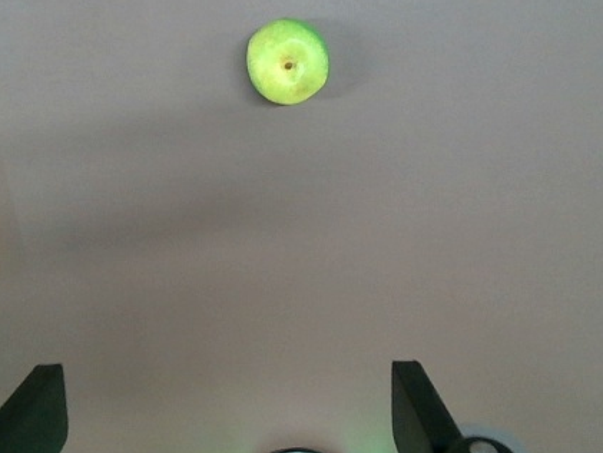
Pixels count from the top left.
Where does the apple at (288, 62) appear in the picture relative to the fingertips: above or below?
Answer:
above
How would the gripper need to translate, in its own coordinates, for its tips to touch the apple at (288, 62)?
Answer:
4 centimetres to the right; 12 centimetres up; 36 centimetres forward
